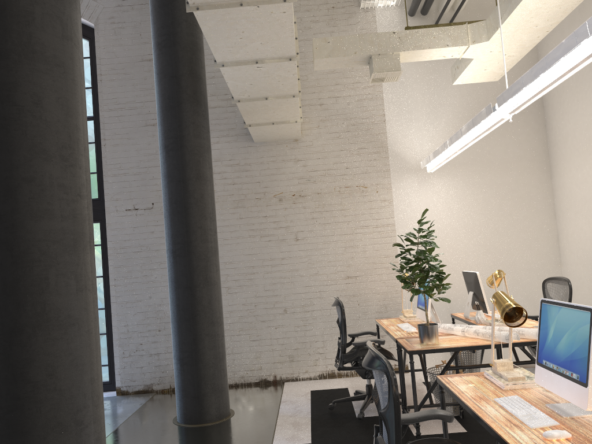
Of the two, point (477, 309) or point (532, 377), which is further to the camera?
point (477, 309)

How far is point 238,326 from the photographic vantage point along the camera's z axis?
20.9 feet

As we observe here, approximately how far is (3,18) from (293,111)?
11.4 feet

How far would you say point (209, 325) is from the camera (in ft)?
16.4

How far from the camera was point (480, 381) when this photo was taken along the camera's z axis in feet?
9.51

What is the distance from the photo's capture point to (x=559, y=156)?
6129 mm

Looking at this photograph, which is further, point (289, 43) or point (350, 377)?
point (350, 377)

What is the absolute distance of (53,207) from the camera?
201cm

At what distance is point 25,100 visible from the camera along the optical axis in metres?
1.98

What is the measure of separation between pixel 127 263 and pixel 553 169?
17.7ft

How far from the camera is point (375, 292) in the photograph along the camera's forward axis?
6.34 metres

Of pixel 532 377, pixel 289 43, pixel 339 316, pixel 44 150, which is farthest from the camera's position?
pixel 339 316

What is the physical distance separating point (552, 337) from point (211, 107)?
5.14m

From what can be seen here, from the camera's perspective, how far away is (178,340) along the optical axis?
196 inches

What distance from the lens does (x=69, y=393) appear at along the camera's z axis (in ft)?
6.51

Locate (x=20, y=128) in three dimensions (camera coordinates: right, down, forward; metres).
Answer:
(-1.05, -0.39, 1.96)

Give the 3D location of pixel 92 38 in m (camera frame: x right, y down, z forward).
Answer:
(-2.73, -2.57, 6.88)

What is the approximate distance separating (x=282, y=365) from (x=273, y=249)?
143cm

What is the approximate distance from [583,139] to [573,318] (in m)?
4.11

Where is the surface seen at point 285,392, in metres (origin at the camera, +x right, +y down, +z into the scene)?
(-0.11, 1.85, 5.81)

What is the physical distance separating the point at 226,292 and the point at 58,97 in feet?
14.8

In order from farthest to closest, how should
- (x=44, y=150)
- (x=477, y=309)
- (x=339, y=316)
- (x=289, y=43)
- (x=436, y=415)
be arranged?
(x=477, y=309), (x=339, y=316), (x=289, y=43), (x=436, y=415), (x=44, y=150)

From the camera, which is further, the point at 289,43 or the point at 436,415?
the point at 289,43
